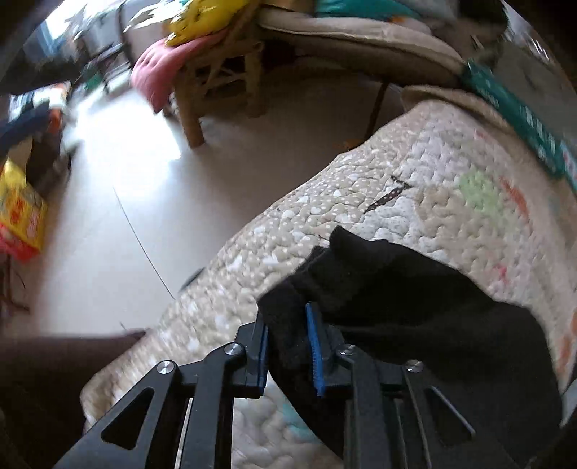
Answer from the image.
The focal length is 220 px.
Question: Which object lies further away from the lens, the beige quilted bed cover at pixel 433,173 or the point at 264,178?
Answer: The point at 264,178

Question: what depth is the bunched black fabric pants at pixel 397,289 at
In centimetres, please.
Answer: 12.0 centimetres

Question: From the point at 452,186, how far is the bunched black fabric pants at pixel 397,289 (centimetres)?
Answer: 15.3 centimetres

